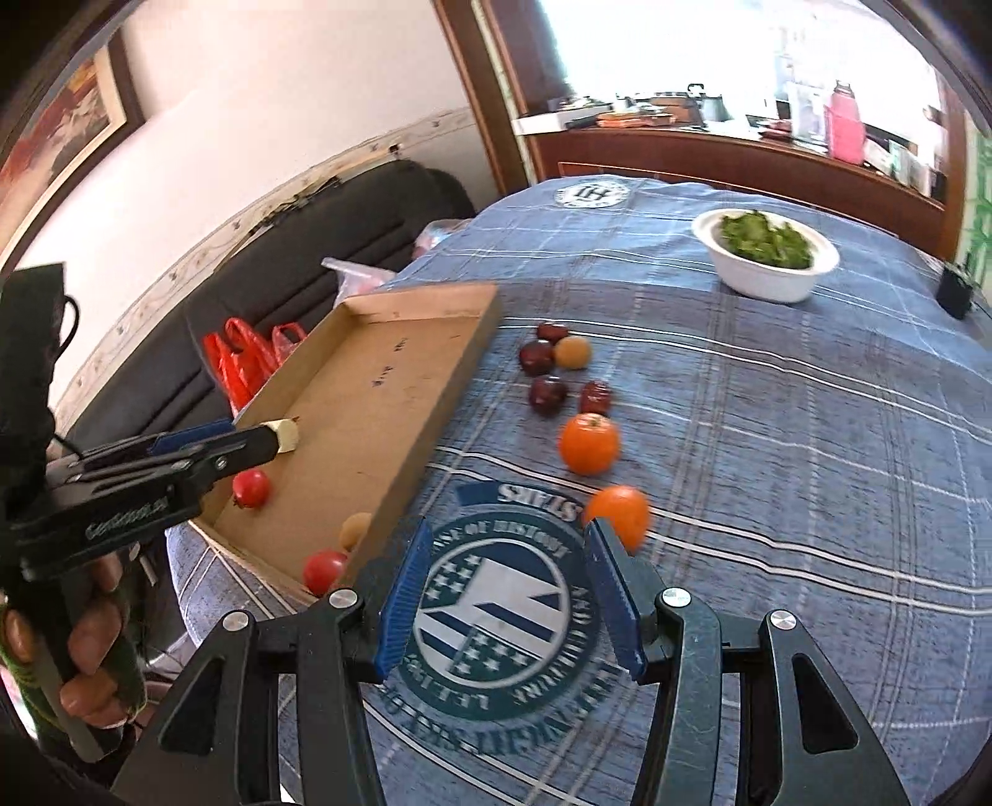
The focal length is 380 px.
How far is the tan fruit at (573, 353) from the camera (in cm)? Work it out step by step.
True span ≈ 2.8 cm
Endpoints: (554, 353), (592, 353)
Span in pixels = 592 - 554 = 38 px
Distance from the camera = focal length * true span / span in pixels = 380 * 2.8 / 38 = 28.0 cm
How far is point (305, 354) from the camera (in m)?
0.367
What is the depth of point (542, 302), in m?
0.352
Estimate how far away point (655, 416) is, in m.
0.234
